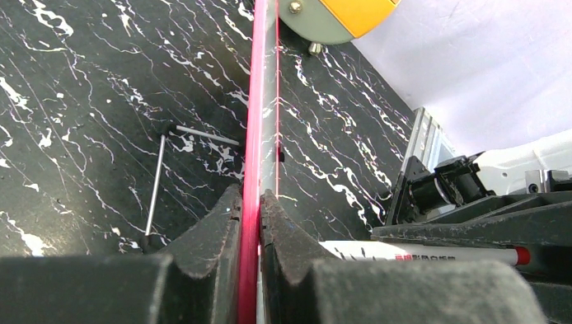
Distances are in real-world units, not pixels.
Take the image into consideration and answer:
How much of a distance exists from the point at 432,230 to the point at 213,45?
17.52 inches

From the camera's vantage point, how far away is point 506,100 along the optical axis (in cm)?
80.4

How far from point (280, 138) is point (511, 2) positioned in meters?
0.526

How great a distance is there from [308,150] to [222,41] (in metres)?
0.215

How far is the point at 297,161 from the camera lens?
535mm

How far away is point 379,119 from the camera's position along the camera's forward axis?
744 millimetres

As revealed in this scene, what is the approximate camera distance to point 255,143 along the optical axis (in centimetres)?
13.8

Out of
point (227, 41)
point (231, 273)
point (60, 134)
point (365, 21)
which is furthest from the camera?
point (365, 21)

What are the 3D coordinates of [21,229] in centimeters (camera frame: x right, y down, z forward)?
(-22.5, 5.8, 28.3)

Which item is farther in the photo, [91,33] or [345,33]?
[345,33]

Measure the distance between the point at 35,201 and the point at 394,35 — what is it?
756 mm

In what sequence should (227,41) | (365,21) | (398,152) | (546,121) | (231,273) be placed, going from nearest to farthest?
(231,273) → (227,41) → (365,21) → (398,152) → (546,121)

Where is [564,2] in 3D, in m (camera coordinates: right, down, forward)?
(0.490, -0.283, 0.659)

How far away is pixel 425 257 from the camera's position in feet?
0.561

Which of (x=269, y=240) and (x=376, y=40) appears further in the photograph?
(x=376, y=40)

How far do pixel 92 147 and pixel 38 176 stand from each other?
58 millimetres

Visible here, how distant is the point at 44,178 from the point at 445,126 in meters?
0.856

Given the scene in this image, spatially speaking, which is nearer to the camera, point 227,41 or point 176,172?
point 176,172

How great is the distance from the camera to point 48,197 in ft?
1.001

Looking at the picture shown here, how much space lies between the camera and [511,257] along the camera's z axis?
17.3 cm

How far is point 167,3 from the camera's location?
496 millimetres

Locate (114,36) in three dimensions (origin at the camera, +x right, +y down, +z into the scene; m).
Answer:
(-0.212, -0.155, 0.416)

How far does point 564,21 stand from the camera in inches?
26.66
